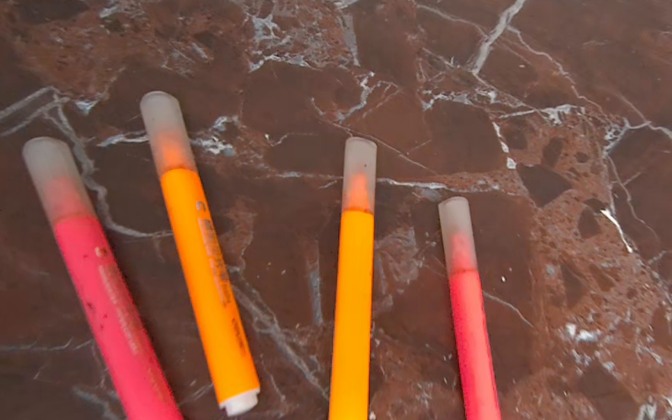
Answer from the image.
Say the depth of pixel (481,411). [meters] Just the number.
0.189
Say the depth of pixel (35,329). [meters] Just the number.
0.213
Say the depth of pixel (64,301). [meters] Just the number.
0.217
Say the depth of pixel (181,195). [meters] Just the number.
0.219
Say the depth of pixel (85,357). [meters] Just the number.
0.210
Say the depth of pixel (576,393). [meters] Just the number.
0.203
